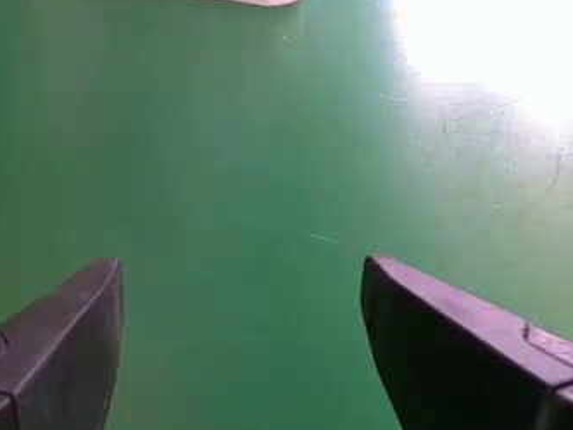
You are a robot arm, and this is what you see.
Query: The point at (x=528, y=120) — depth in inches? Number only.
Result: 11.7
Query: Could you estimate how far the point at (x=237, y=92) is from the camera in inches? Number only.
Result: 10.8
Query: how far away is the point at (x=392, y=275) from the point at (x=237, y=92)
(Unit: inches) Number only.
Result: 7.6
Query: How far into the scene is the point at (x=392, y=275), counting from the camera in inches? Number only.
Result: 3.9
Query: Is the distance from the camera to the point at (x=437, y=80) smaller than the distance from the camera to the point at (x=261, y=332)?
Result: no
